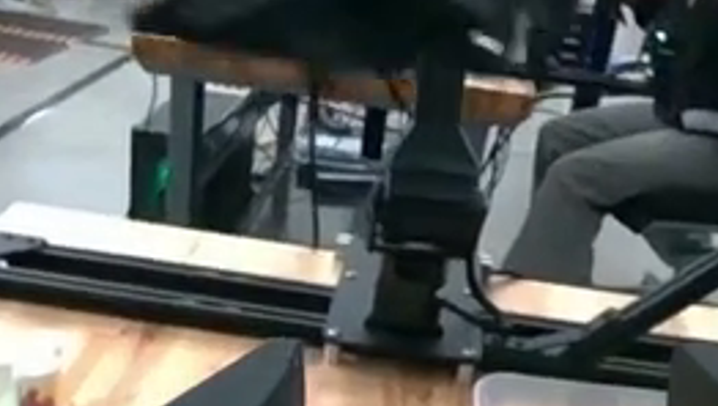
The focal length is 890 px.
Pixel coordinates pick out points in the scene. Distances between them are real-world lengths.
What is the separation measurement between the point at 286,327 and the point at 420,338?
10.7 centimetres

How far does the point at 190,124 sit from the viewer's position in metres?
1.776

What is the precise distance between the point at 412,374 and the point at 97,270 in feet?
0.936

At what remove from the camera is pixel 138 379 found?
2.092 feet

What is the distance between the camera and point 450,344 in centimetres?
68.6

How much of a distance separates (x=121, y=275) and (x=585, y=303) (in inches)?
16.32

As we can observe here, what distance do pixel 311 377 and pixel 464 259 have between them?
0.483 feet

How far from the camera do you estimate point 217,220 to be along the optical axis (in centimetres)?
217.7

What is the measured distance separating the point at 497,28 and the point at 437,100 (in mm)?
319

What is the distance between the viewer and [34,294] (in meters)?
0.723

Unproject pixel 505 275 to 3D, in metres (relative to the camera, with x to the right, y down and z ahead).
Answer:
(0.144, 0.071, 0.859)

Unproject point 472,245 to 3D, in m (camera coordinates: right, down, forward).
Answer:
(0.087, 0.032, 0.668)

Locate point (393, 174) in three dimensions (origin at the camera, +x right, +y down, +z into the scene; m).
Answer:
(0.026, -0.021, 0.653)

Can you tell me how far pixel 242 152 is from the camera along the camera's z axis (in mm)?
2352

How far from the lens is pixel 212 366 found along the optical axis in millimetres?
666

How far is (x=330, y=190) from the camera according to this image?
2692 mm

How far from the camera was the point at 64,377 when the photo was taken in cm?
63.4

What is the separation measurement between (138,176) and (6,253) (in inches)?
58.12
